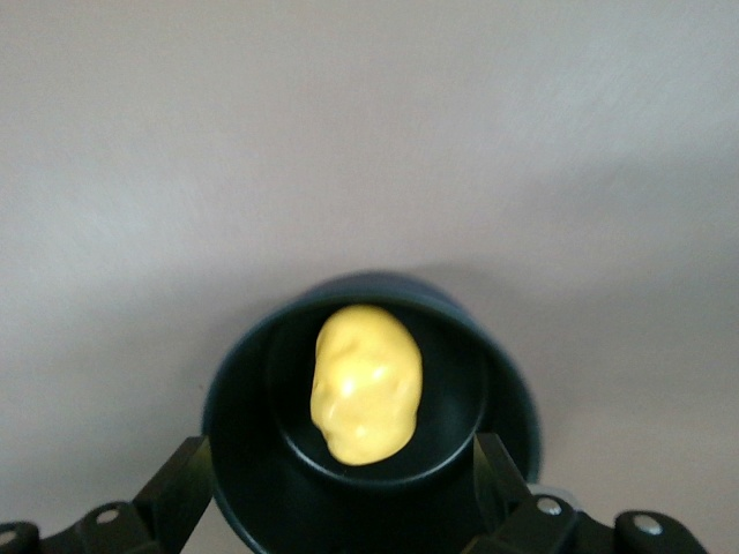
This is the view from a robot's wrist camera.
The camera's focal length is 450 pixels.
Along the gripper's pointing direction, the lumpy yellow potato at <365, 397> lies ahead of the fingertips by 0.073 m.
